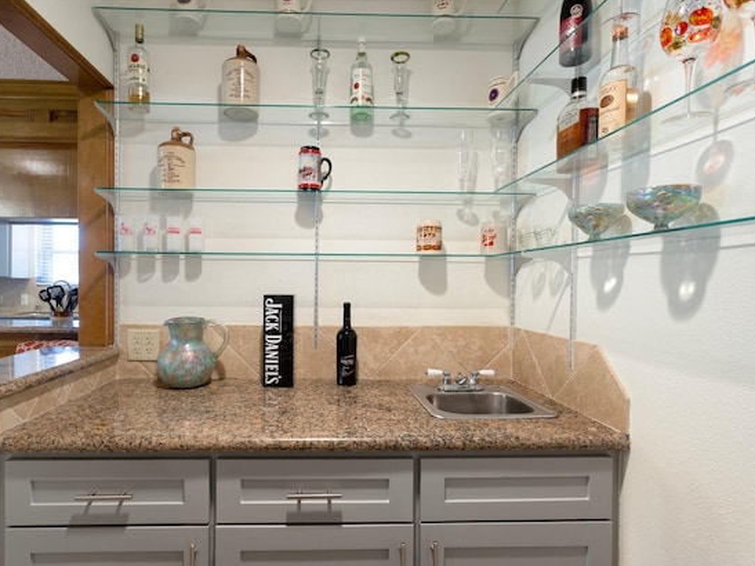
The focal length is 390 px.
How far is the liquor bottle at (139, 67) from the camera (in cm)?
150.9
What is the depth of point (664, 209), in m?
0.78
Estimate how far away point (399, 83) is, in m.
1.58
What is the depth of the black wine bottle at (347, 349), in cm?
150.5
